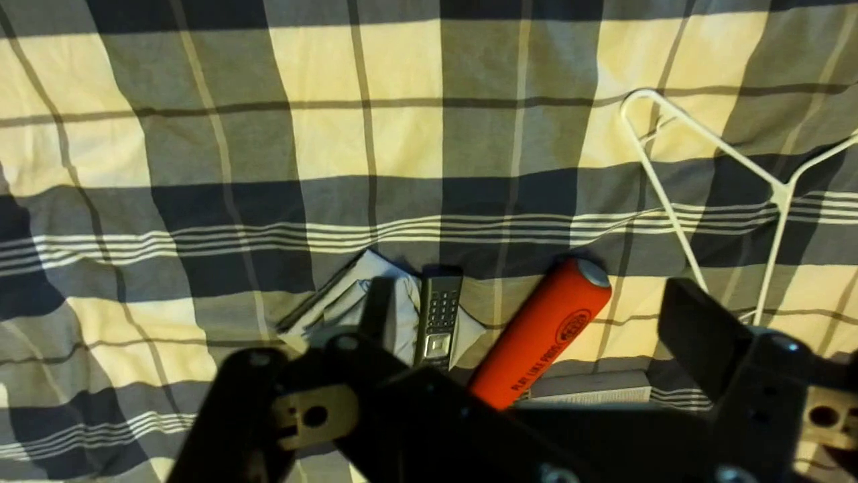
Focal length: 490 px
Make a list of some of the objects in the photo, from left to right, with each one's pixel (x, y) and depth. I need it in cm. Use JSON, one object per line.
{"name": "gray folded cloth", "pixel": [340, 304], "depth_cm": 59.2}
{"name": "black remote control", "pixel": [440, 288], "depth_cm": 60.4}
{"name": "red cylindrical bottle", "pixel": [568, 298], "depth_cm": 57.8}

